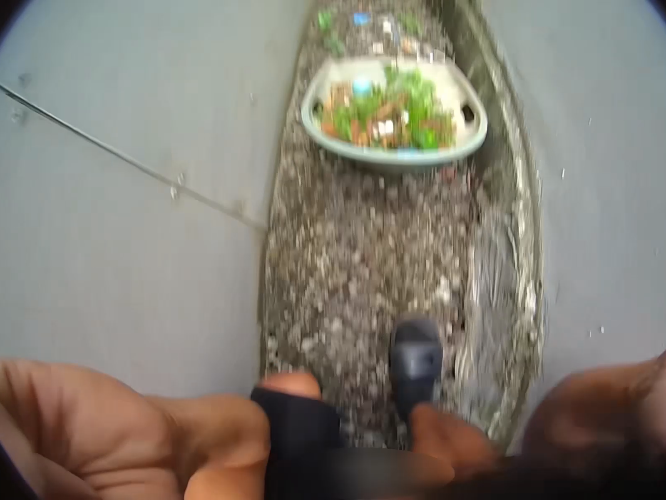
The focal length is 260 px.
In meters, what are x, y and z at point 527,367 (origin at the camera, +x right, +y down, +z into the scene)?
(0.334, 0.206, 0.314)

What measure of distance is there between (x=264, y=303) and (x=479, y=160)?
0.60 metres

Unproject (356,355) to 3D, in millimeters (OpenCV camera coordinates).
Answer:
(53, 245, 560)

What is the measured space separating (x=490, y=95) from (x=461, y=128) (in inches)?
4.50

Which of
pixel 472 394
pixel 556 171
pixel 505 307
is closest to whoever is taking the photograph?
pixel 556 171

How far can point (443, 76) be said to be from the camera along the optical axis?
1.729ft

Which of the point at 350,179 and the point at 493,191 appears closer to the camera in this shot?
the point at 493,191

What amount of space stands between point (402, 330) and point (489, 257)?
0.24m

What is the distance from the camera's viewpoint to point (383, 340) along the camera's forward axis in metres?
0.56

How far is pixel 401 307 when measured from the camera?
1.824ft

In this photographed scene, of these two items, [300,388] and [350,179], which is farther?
[350,179]

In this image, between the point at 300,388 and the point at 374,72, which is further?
the point at 374,72

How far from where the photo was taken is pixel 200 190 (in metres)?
0.29

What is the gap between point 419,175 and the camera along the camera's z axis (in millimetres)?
578

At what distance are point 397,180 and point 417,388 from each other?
0.47m

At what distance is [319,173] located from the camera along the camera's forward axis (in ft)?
1.96

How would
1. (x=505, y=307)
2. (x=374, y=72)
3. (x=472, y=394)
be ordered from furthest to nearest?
(x=374, y=72) > (x=472, y=394) > (x=505, y=307)

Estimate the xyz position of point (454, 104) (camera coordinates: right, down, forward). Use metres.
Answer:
(0.310, -0.370, 0.524)

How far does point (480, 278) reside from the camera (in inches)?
19.08

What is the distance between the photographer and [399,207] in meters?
0.58

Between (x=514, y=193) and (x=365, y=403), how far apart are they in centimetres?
56.8

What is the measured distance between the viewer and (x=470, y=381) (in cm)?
45.4

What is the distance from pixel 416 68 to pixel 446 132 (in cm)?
21.5
